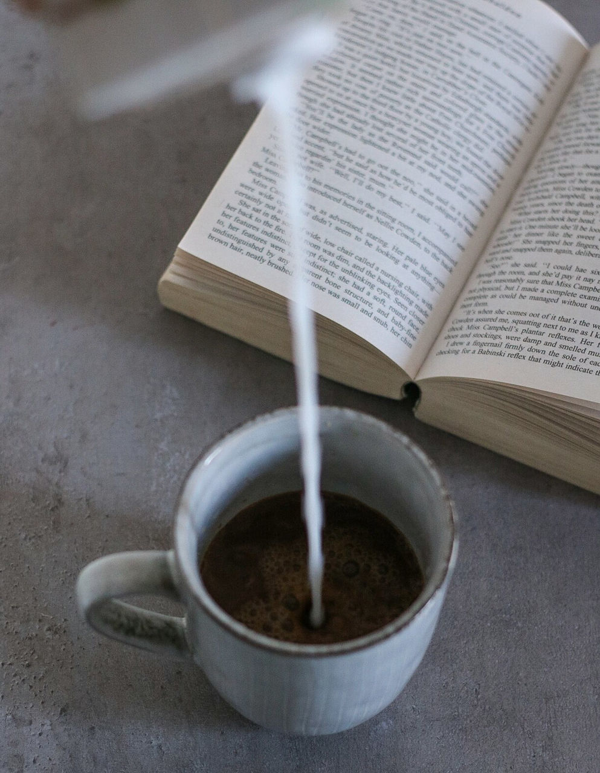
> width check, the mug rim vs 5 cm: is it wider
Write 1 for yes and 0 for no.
1
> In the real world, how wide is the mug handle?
Approx. 3.2 cm
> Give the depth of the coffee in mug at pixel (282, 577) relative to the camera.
Approx. 44.4 cm
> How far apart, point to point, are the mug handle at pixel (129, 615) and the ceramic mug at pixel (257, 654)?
Approx. 5.7 cm
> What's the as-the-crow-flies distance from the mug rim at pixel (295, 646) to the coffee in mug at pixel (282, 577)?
Approx. 7.4 cm
